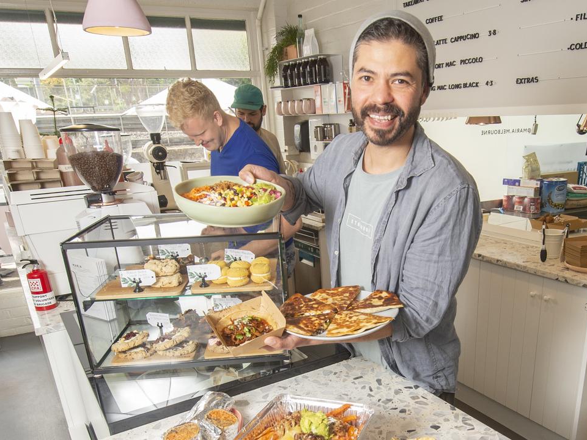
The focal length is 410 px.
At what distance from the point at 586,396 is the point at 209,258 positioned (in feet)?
6.79

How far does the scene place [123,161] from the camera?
2340 mm

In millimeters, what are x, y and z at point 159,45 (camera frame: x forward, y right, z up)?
(5439, -1723, 2260)

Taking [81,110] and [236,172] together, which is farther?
[81,110]

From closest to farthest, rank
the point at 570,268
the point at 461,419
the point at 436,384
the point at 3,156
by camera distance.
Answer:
the point at 461,419, the point at 436,384, the point at 570,268, the point at 3,156

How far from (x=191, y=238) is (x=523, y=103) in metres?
2.52

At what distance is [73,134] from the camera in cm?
209

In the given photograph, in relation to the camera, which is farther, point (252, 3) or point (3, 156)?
point (252, 3)

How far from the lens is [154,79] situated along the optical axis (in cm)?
547

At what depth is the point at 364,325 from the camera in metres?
1.07

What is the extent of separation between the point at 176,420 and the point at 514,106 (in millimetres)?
2891

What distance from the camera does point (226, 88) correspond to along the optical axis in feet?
19.2

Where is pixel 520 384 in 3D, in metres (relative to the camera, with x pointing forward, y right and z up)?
(2.47, 1.39, -1.01)

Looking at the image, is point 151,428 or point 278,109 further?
point 278,109

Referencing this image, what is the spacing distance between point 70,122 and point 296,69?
2825 millimetres

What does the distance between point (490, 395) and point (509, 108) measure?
199 cm

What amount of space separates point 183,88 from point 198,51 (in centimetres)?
382

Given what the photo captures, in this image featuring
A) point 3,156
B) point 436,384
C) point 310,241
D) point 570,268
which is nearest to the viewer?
point 436,384

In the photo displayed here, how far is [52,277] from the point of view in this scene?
2.19 meters

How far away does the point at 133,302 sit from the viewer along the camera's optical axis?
5.47 ft

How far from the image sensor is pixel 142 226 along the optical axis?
1765 millimetres

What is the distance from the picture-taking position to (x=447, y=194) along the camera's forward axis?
1.21m

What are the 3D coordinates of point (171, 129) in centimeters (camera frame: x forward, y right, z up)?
(574, -166, 124)
